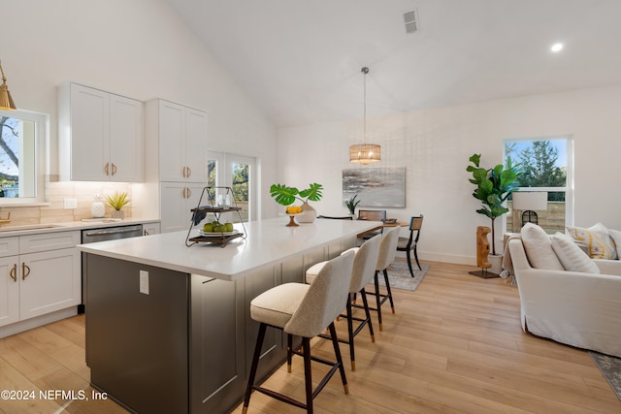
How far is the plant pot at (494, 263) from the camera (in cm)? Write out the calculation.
Endpoints: (498, 253), (498, 274)
Physical size ~ 31.2 cm
Size in the image = 274 - 253 = 21 px
Focal length ~ 310 px
Depth = focal length * physical size / size in the image = 310 * 31.2 / 21 = 460.6 cm
